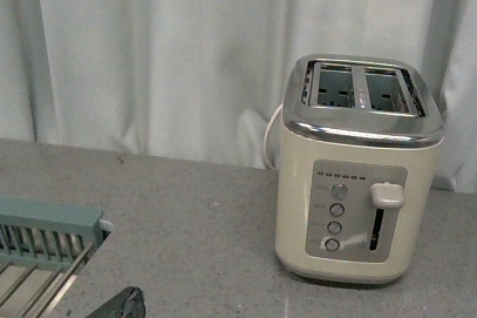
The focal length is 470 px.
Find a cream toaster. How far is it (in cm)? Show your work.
Position in the image: (362, 132)
Edges: (279, 163), (432, 176)
Span in the image = sqrt((432 - 279)**2 + (176 - 163)**2) = 154 px
True span ~ 14.0 cm
Depth = focal length * true span / span in the image = 470 * 14.0 / 154 = 42.7 cm
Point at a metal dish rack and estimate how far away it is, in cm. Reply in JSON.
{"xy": [0, 269], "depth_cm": 57.9}
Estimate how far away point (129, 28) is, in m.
0.631
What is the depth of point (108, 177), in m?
0.663
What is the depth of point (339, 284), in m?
0.502
